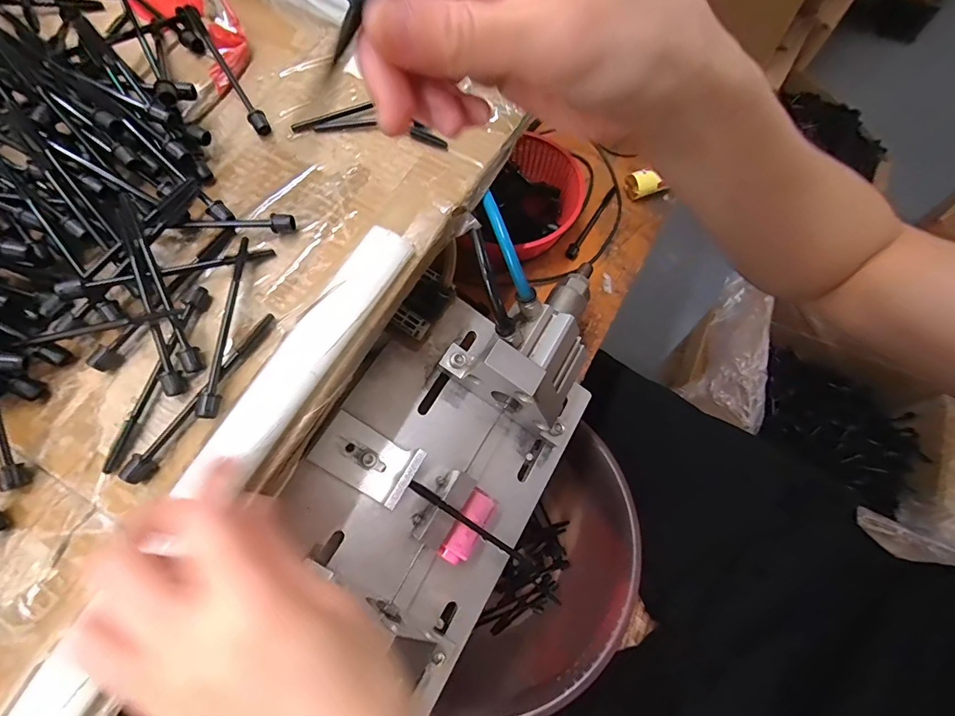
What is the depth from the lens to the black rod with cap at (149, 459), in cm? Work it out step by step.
Edges: (275, 321), (122, 480)
True size across the line of sight ≈ 10.9 cm
Size in the image = √((275 − 122)² + (480 − 321)²) = 221 px
Focal length ≈ 440 px
Depth = focal length × true size / size in the image = 440 × 10.9 / 221 = 21.7 cm
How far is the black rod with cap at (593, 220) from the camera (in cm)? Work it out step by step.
Edges: (613, 186), (568, 258)
True size across the line of sight ≈ 8.4 cm
Size in the image = √((613 − 568)² + (258 − 186)²) = 85 px
Depth = focal length × true size / size in the image = 440 × 8.4 / 85 = 43.5 cm
